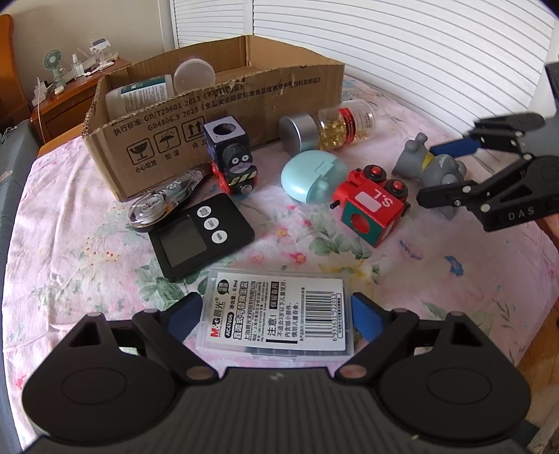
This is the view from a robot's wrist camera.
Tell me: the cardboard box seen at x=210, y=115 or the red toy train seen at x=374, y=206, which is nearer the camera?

I'd say the red toy train.

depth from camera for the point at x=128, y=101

It's roughly 9.2 inches from the lens.

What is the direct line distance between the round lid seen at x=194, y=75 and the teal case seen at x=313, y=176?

About 8.7 inches, straight-line.

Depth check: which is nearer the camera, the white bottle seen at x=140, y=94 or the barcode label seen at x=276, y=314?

That would be the barcode label.

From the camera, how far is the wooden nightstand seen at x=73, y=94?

It's about 26.1 inches away.

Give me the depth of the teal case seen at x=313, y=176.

I'd say 7.7 inches.

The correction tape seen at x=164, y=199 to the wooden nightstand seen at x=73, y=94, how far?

Best guess: 38.6 inches.

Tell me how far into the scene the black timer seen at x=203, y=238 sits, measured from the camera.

Roughly 6.9 inches from the viewpoint.

